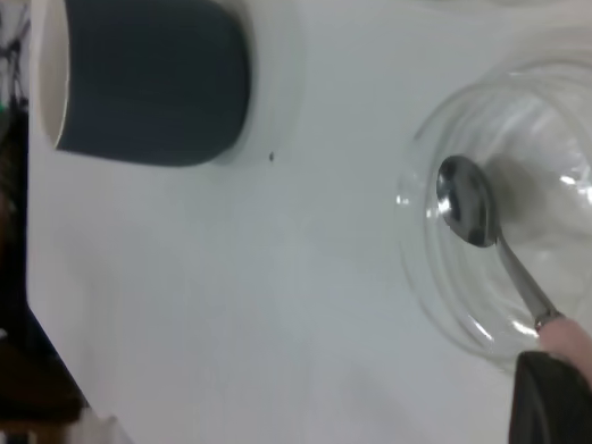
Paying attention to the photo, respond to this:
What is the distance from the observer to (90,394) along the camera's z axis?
65.1 cm

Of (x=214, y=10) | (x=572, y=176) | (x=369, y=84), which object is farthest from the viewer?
(x=214, y=10)

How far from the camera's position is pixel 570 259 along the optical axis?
0.621ft

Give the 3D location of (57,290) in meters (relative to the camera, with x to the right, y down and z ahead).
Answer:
(-0.259, 0.074, 0.766)

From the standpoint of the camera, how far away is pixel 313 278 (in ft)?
1.002

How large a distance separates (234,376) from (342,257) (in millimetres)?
127

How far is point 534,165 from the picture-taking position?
0.197 m

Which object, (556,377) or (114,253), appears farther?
(114,253)

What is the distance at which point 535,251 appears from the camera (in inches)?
7.87

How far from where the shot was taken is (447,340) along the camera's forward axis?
0.234 metres

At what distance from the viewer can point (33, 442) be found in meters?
2.856

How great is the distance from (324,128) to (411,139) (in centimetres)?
5.8

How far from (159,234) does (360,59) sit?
0.248m

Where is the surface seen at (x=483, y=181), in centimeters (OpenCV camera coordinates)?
(5.5, -1.2, 20.1)

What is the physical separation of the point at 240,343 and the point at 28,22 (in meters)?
1.116

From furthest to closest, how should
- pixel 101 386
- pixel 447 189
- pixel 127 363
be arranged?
pixel 101 386 → pixel 127 363 → pixel 447 189

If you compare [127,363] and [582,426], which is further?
[127,363]

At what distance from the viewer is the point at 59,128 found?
33.6 centimetres

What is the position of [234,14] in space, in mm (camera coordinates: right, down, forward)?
(-32, -108, 359)

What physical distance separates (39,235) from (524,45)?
2.452ft

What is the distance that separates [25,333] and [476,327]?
181.8cm

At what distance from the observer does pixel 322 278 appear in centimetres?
29.9

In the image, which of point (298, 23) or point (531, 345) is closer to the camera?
point (531, 345)
